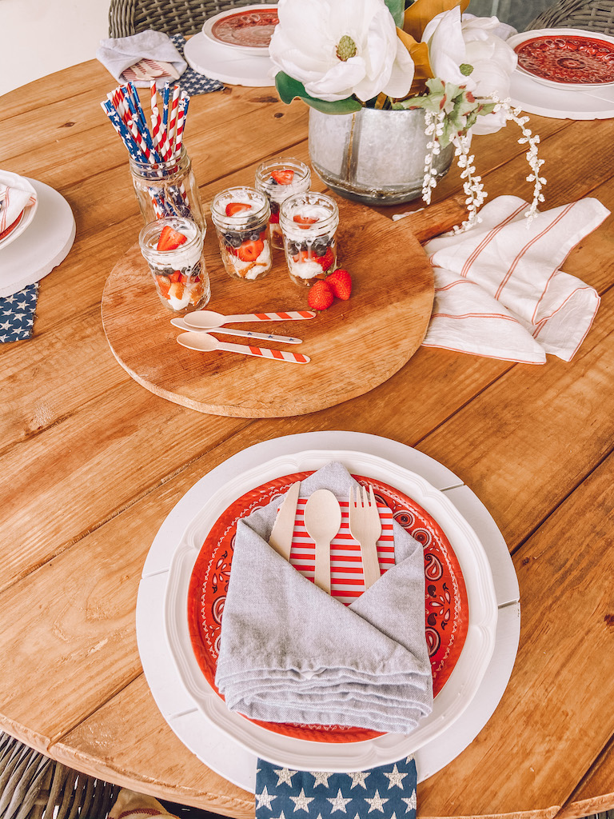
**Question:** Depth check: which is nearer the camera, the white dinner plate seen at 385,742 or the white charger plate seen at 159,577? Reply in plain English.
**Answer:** Measured from the camera, the closer of the white dinner plate seen at 385,742 and the white charger plate seen at 159,577 is the white dinner plate.

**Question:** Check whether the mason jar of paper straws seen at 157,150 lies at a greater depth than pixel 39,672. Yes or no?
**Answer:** Yes

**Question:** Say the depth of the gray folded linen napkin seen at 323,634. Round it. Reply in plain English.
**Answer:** Measured from the camera, the gray folded linen napkin seen at 323,634 is 60 cm away.

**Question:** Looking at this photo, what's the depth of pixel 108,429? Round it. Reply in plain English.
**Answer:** Seen from the camera, pixel 108,429 lies at a depth of 81 cm.

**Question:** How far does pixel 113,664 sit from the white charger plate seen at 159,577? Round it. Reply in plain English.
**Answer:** Pixel 113,664 lies at a distance from the white charger plate seen at 159,577 of about 8 cm.

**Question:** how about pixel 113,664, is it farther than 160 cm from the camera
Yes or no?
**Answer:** No

